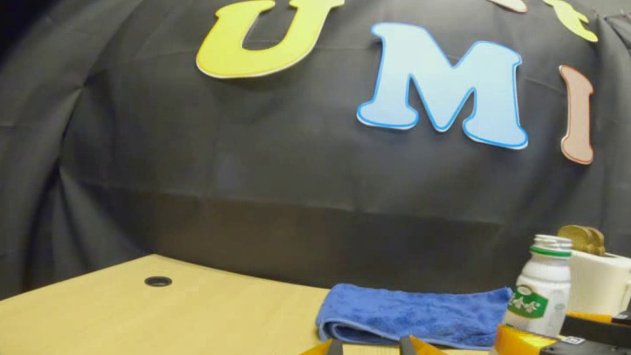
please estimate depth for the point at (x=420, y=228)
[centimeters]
53.5
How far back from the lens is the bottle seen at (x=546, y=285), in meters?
0.156
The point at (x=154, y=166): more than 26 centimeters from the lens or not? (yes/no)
yes
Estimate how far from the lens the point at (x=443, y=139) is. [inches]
21.5
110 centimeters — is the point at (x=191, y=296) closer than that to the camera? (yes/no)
yes
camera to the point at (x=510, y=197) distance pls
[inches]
20.0
